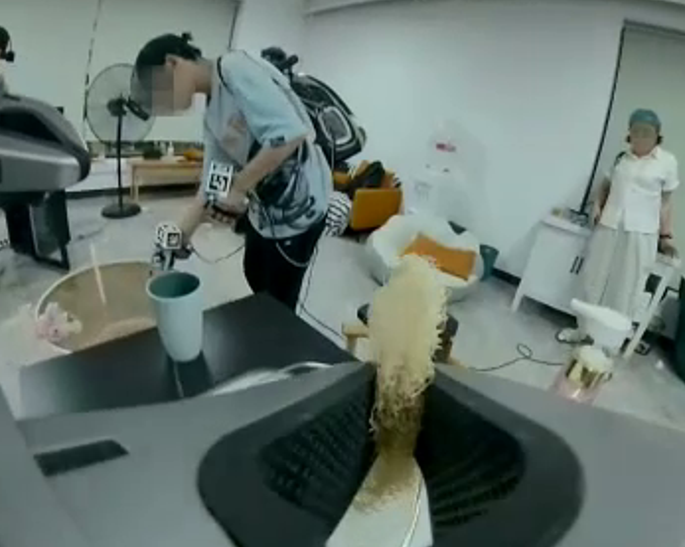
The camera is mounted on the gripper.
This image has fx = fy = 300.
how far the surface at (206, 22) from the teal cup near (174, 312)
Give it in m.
4.55 m

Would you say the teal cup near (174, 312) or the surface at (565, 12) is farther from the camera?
the surface at (565, 12)

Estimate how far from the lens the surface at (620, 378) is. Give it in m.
1.50 m

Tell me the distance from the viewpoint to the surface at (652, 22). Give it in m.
1.01 m

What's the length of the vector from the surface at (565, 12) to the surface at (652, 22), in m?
0.78 m

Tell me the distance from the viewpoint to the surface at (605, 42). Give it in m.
1.37 m

